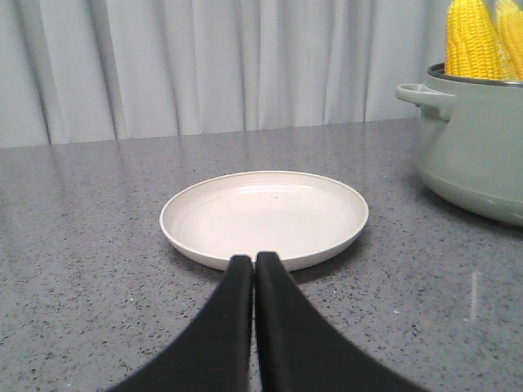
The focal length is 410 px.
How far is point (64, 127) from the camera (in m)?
0.769
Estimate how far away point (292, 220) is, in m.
0.410
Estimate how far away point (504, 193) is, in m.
0.349
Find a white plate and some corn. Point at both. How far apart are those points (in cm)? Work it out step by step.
White plate: pixel (263, 213), depth ≈ 42.6 cm
Corn: pixel (474, 41), depth ≈ 40.6 cm
Difference across the image ≈ 26.9 cm
Depth difference = 42.6 − 40.6 = 2.0 cm
Straight-line distance = √(difference across the image² + depth difference²) = √(26.9² + 2.0²) = 27.0 cm
